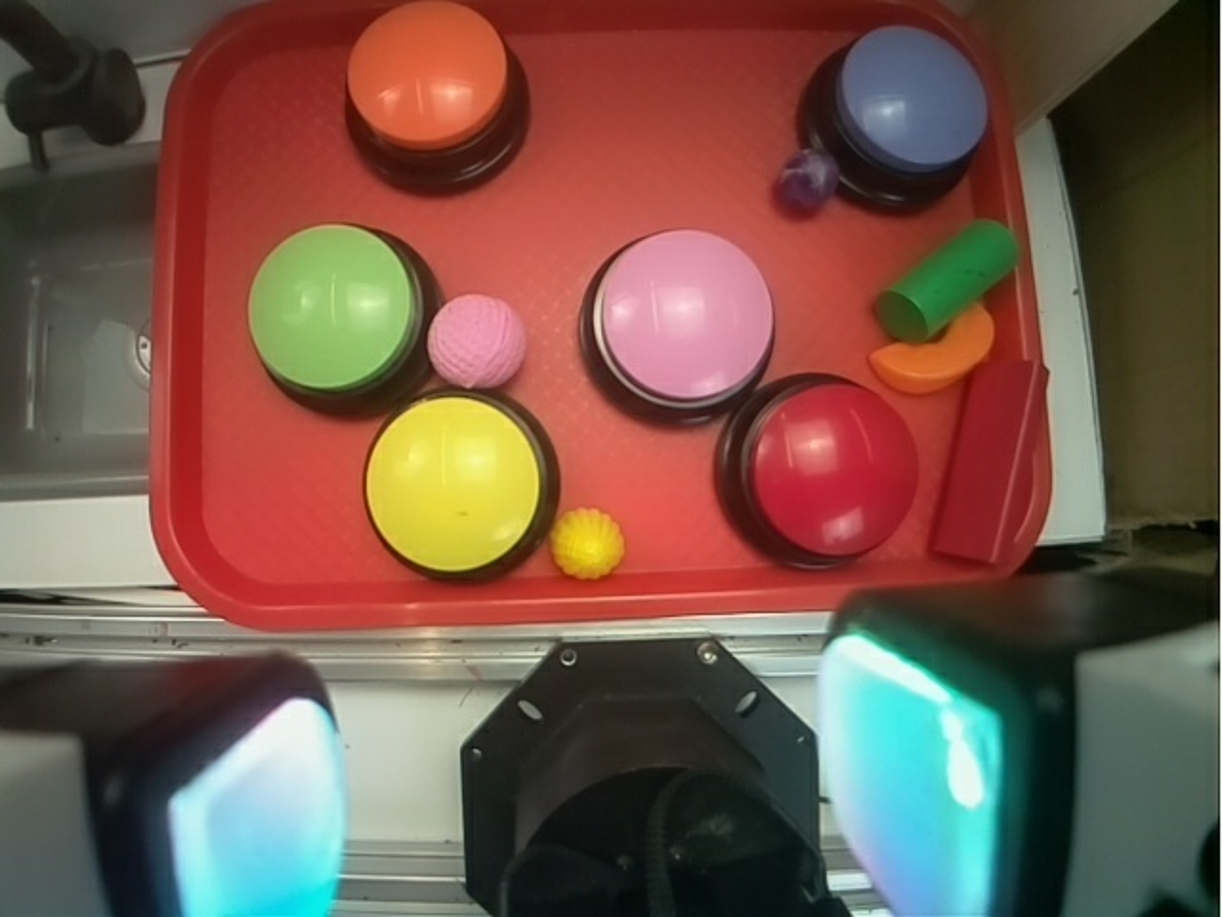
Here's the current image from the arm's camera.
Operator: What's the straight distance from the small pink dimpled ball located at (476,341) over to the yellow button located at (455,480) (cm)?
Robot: 5.7 cm
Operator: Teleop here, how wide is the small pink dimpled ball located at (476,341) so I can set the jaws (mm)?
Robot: 40 mm
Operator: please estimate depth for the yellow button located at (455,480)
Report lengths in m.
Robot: 0.252 m
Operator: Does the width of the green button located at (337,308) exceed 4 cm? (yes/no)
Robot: Yes
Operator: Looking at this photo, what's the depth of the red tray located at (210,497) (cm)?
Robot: 28.6 cm
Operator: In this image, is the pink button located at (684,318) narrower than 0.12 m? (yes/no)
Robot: Yes
